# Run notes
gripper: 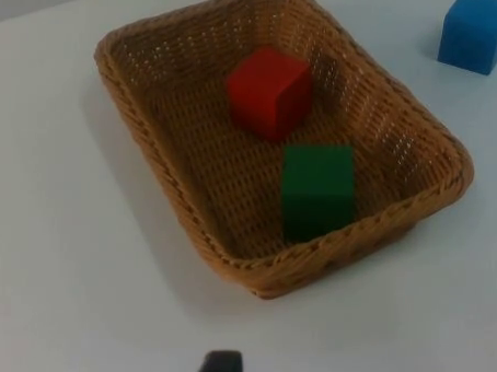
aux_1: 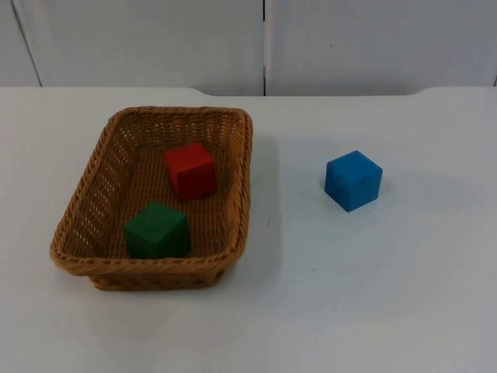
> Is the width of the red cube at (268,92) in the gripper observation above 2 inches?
yes
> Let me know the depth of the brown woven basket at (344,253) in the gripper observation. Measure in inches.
The depth of the brown woven basket at (344,253) in the gripper observation is 17.4 inches.
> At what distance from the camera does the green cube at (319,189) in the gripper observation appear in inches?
The z-distance from the camera to the green cube at (319,189) in the gripper observation is 17.5 inches.
